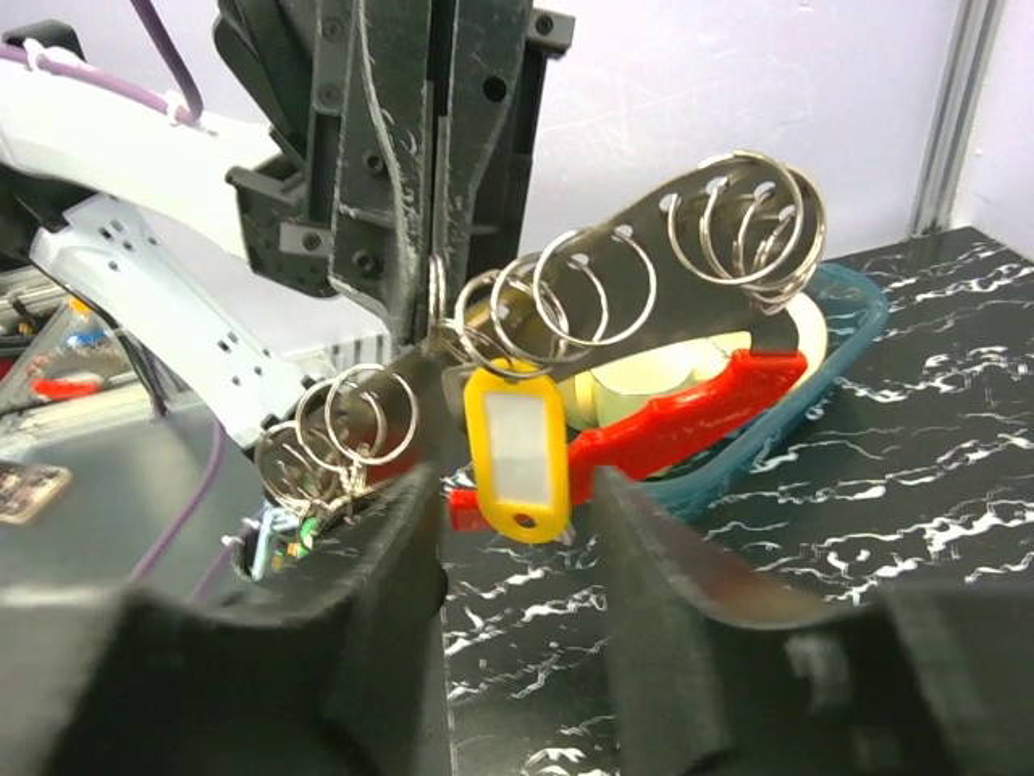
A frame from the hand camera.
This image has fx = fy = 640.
- For a two-finger grasp, how wide is the yellow key tag seen at (514,419), in mm? Roughly is fine. Digits only.
= 21
